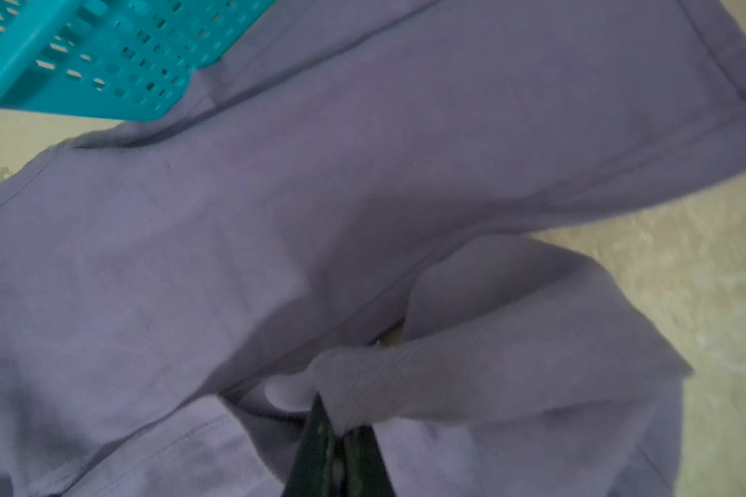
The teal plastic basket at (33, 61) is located 16 cm from the end effector's fingertips.
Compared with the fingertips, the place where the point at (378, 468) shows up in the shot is lower.
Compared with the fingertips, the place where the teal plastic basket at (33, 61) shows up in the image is higher.
